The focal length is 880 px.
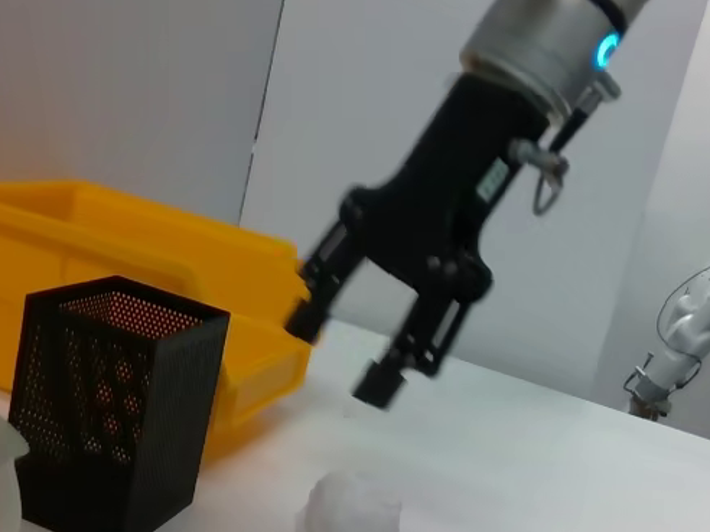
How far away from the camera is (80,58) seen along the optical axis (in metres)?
0.647

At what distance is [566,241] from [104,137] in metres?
0.449

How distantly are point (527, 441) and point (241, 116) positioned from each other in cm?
44.0

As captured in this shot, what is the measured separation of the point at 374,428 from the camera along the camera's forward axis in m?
0.649

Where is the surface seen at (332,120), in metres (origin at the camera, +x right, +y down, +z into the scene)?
(-0.023, -0.152, 0.918)

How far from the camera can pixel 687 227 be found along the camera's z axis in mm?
2423

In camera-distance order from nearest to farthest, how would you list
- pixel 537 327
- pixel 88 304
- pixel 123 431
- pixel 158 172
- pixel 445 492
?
pixel 123 431 < pixel 88 304 < pixel 445 492 < pixel 158 172 < pixel 537 327

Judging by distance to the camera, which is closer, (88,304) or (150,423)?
(150,423)

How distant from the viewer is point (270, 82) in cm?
92.9

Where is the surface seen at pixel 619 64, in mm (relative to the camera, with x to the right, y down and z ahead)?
(248, -189, 831)

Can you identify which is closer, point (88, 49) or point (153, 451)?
point (153, 451)

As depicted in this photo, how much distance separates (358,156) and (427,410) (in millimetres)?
313

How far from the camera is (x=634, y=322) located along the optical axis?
8.209ft

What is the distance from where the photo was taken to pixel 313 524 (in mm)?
437

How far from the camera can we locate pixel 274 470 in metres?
0.542

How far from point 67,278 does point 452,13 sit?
0.497m

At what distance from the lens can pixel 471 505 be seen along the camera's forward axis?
557 mm

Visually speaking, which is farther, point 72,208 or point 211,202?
point 211,202

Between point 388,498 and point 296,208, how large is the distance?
544 millimetres

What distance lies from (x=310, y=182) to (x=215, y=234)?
1.026 feet

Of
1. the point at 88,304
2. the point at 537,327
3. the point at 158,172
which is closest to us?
the point at 88,304

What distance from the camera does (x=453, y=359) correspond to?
88.0 cm

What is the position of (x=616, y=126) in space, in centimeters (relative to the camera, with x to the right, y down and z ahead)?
(24.9, -13.3, 84.2)
